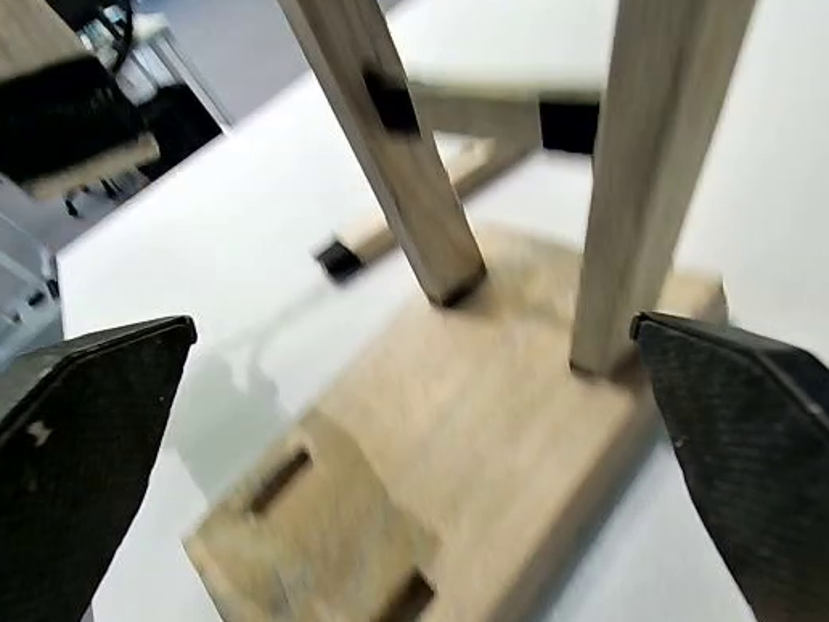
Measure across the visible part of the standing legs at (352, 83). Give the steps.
Actual span ≈ 3.1 cm
Opposite edges: (326, 97), (399, 60)
Span in the image = sqrt((399 - 326)^2 + (97 - 60)^2) = 82 px
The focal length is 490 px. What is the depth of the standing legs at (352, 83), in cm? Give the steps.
Distance = focal length * actual span / span in the image = 490 * 3.1 / 82 = 18.5 cm
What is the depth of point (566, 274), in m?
0.24
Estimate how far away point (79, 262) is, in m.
0.60
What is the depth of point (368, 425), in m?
0.23
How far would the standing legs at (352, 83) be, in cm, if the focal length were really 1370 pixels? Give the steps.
Distance = focal length * actual span / span in the image = 1370 * 3.1 / 82 = 51.8 cm
